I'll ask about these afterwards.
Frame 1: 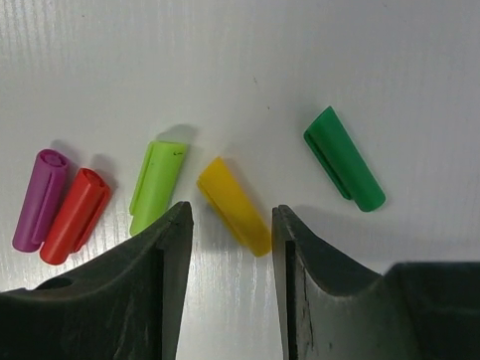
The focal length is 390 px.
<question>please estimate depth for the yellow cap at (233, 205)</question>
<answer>about 6.0 inches</answer>
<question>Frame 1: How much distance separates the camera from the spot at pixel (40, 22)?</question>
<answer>about 5.8 inches</answer>
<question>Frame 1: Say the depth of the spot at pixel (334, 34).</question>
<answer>about 5.6 inches</answer>
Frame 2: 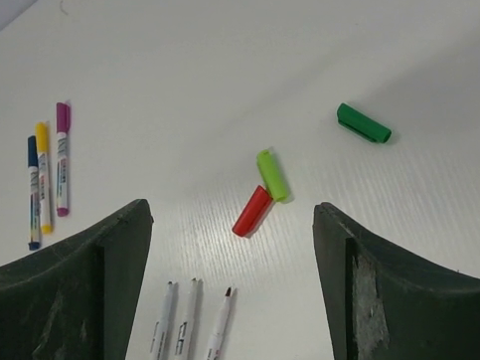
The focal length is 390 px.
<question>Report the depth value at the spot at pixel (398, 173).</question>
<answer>about 10.3 inches</answer>
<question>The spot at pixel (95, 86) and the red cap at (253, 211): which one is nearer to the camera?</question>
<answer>the red cap at (253, 211)</answer>
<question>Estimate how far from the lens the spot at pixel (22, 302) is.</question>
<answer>about 2.7 inches</answer>
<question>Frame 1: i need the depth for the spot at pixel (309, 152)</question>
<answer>about 6.0 inches</answer>
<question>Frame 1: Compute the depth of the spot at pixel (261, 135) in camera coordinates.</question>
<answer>about 6.0 inches</answer>
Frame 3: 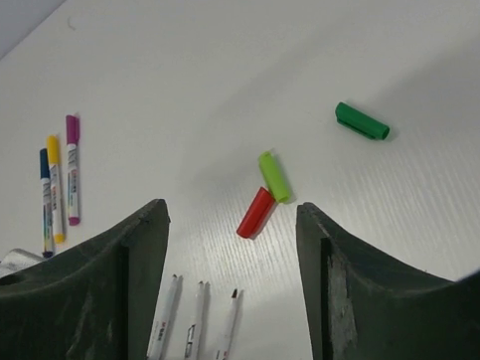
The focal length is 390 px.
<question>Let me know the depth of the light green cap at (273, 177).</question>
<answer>about 12.0 inches</answer>
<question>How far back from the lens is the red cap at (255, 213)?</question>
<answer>about 12.0 inches</answer>
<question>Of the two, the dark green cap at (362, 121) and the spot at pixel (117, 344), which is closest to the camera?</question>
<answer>the spot at pixel (117, 344)</answer>
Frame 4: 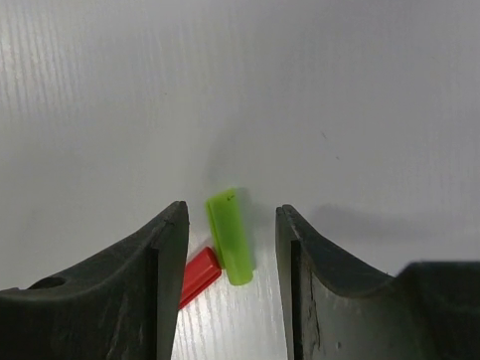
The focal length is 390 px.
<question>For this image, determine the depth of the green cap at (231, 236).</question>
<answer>about 6.6 inches</answer>
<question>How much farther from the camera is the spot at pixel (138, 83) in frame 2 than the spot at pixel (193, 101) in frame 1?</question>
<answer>10.4 inches</answer>
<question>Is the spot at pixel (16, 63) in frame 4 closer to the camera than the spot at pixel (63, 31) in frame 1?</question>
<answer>no</answer>
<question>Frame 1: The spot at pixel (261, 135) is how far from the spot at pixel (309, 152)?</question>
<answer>about 0.8 inches</answer>
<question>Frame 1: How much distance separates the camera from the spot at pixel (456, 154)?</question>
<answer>about 5.8 inches</answer>
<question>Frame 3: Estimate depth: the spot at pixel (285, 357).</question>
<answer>about 10.8 inches</answer>
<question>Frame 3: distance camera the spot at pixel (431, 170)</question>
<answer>about 9.9 inches</answer>
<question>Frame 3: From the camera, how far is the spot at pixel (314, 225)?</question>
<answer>about 4.5 inches</answer>
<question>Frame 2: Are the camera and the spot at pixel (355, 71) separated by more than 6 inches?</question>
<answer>yes</answer>
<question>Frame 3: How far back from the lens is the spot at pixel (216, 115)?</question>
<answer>about 14.2 inches</answer>
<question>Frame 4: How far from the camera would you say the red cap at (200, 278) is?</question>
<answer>about 6.8 inches</answer>
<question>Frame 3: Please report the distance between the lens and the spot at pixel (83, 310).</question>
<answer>about 3.1 inches</answer>
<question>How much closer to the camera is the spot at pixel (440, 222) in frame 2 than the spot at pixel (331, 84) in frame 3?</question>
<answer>2.4 inches</answer>
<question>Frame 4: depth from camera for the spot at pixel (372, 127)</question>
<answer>about 6.4 inches</answer>
